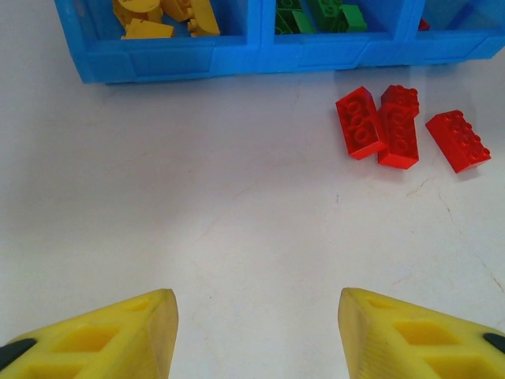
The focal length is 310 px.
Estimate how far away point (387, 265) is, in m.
0.267
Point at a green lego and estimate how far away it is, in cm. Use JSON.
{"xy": [302, 21], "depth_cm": 32.8}
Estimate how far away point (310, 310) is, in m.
0.241
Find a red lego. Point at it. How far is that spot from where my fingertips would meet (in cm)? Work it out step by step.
Where the fingertips would meet: pixel (258, 304), depth ≈ 9.4 cm
Red lego: pixel (458, 142), depth ≈ 31.5 cm
Ahead = object depth - fingertip depth = 31.5 - 9.4 = 22.1 cm
Right of the fingertips ≈ 20.9 cm
Down from the fingertips ≈ -8.3 cm
Total distance = sqrt(ahead^2 + right^2 + down^2) = sqrt(22.1^2 + 20.9^2 + (-8.3)^2) = 31.5 cm
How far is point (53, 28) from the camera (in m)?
0.311
